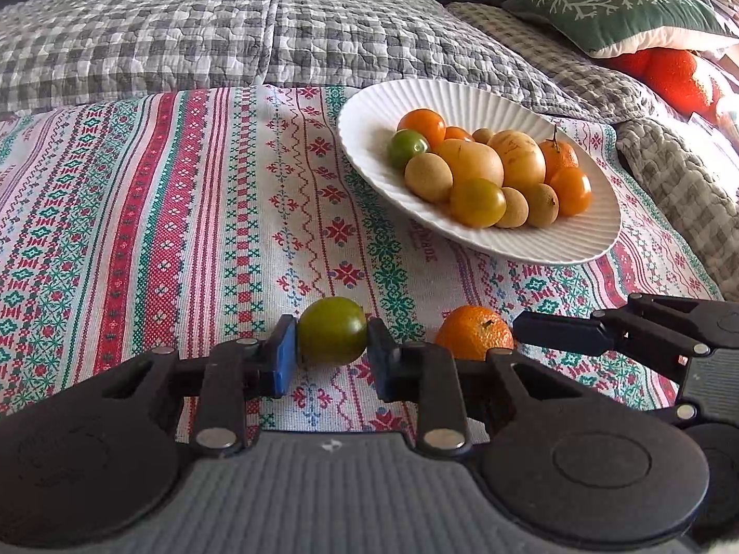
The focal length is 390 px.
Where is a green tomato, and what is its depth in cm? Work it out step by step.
Position in the image: (332, 325)
Opposite edges: (331, 297), (331, 364)
Span in the image = 364 - 297 = 67 px
Real span: about 2.6 cm
Depth = focal length * real span / span in the image = 390 * 2.6 / 67 = 15.1 cm
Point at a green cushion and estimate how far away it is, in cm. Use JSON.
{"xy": [612, 13], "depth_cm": 38.8}
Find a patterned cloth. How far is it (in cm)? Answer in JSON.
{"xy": [89, 236], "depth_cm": 19.7}
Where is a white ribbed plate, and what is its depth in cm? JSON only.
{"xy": [369, 116], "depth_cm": 26.7}
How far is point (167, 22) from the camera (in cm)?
31.3
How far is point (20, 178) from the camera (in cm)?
22.3
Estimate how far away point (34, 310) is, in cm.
15.7
